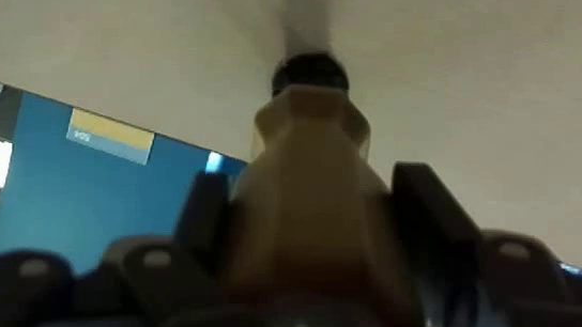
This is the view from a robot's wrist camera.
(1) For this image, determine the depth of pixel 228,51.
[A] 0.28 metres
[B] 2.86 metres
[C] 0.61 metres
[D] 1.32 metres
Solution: A
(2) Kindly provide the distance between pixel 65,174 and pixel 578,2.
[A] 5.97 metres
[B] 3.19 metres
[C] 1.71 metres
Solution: C
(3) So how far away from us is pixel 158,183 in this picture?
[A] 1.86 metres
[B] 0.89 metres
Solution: A
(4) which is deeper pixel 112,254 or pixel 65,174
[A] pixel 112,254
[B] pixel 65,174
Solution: B
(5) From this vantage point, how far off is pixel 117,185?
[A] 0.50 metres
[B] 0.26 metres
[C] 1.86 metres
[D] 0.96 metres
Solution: C
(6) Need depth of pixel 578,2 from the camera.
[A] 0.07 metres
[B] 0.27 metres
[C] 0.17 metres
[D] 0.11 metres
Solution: B
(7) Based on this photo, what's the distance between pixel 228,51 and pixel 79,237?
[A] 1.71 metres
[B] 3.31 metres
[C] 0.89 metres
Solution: A
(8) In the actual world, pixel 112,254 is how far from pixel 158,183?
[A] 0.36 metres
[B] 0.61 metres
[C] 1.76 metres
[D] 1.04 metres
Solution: C
